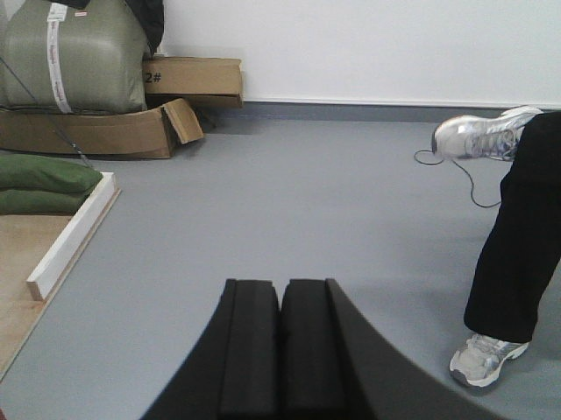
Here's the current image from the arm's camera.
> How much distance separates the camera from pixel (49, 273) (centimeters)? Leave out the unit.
135.4
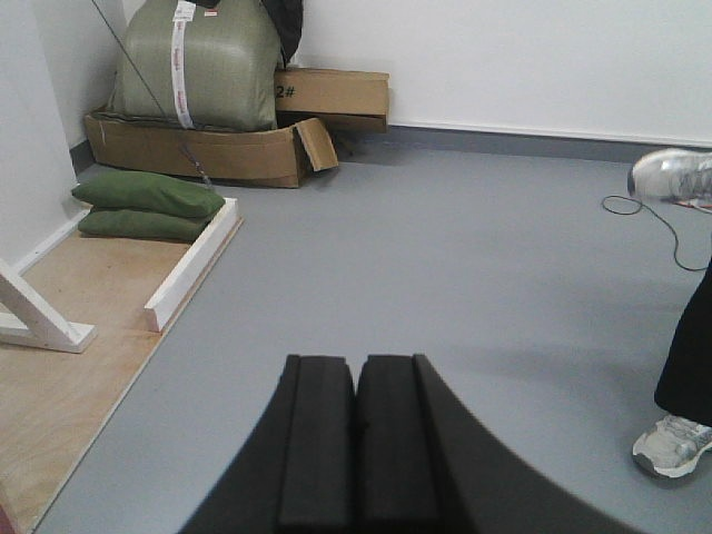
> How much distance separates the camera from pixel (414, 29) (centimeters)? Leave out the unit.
241.3
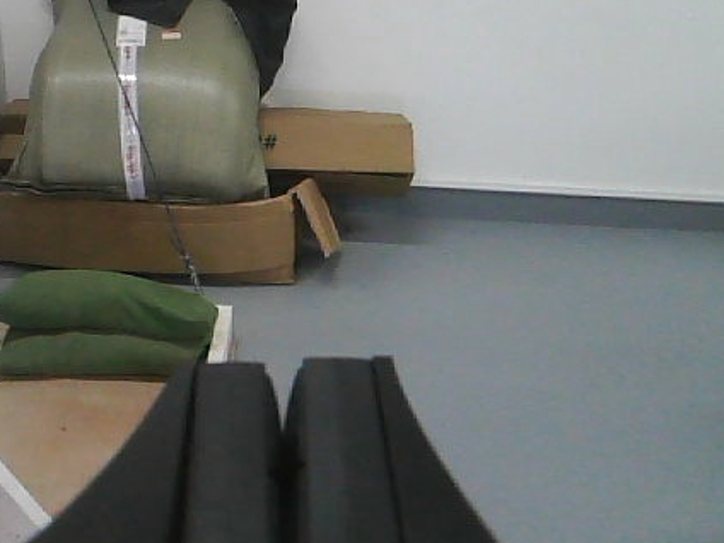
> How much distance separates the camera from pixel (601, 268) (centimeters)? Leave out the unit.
253.6
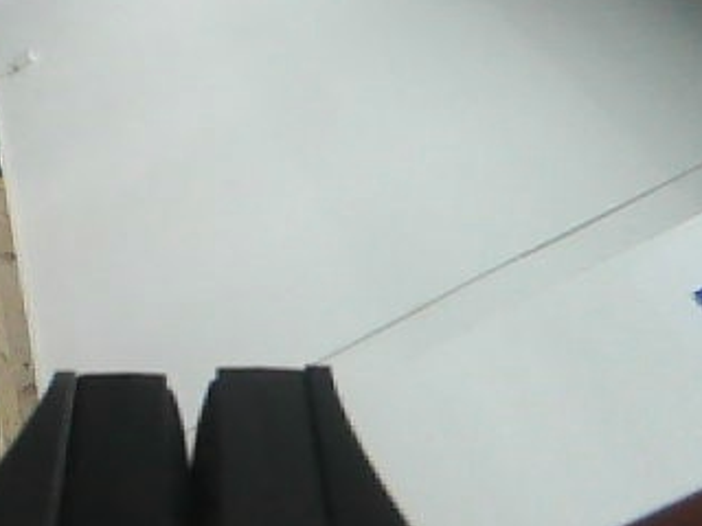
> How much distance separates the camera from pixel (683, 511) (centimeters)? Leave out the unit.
30.4
